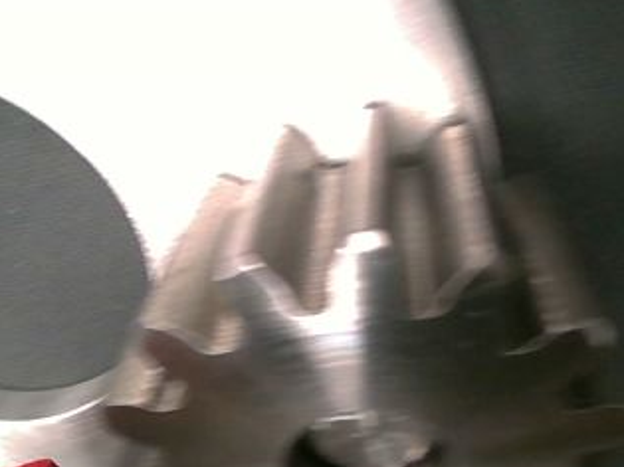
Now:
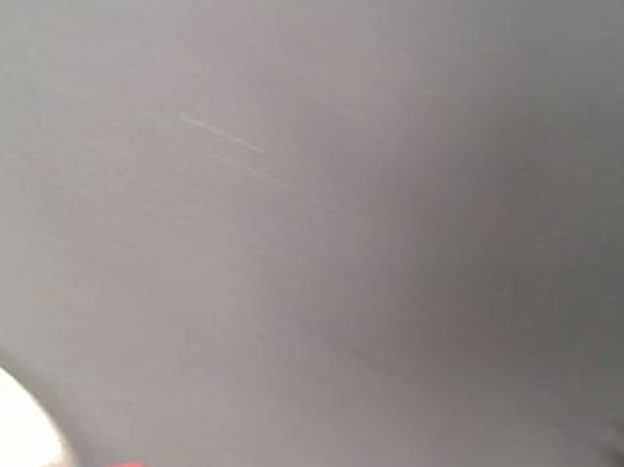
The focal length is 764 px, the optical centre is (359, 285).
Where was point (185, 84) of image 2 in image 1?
out of view
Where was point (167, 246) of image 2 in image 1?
out of view
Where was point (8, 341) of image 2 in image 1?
out of view
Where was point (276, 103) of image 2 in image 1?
out of view
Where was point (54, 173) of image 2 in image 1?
out of view
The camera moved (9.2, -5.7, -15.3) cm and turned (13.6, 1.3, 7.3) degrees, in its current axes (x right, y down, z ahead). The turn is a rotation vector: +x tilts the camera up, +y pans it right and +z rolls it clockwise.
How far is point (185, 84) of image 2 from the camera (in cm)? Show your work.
In image 1: out of view, so can't triangulate
Depth by eye ≈ 20.7 cm
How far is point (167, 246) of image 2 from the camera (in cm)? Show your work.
In image 1: out of view, so can't triangulate
Depth by eye ≈ 22.1 cm
